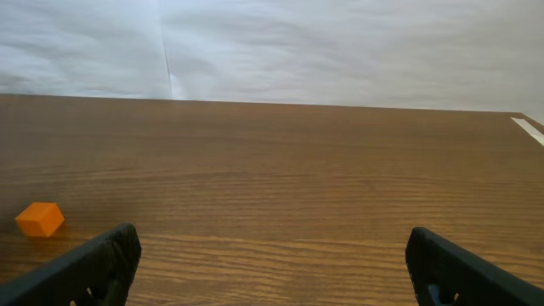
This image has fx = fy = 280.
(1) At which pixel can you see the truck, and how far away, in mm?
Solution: truck not found
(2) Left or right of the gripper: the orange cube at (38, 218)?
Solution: left
